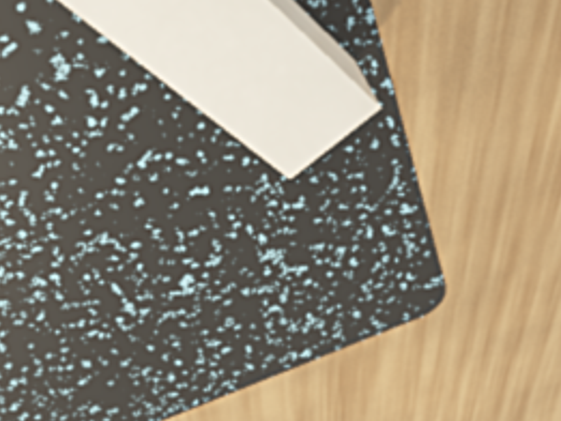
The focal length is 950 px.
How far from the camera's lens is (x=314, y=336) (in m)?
0.335

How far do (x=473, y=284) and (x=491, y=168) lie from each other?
0.057 metres

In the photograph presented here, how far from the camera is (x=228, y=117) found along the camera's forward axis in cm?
22.8

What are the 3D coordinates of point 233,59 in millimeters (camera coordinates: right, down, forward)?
(-11, -35, 217)

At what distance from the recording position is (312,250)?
302mm

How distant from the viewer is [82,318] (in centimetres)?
29.6

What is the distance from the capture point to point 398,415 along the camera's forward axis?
1.282 feet

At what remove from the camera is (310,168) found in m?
0.277

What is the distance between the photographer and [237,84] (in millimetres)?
222

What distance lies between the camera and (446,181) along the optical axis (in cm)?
29.7

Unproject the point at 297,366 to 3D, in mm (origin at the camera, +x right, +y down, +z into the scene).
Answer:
(6, 57, 346)
